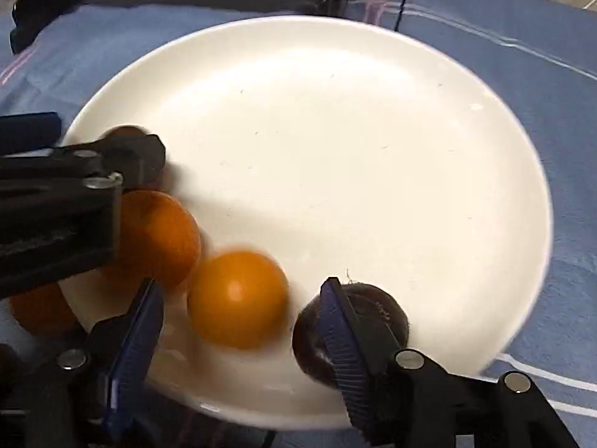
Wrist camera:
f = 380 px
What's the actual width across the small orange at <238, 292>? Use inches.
1.4 in
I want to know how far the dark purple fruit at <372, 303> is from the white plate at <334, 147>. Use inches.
4.2 in
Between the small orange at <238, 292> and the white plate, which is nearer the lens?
The small orange
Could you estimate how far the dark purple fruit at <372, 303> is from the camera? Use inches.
4.9 in
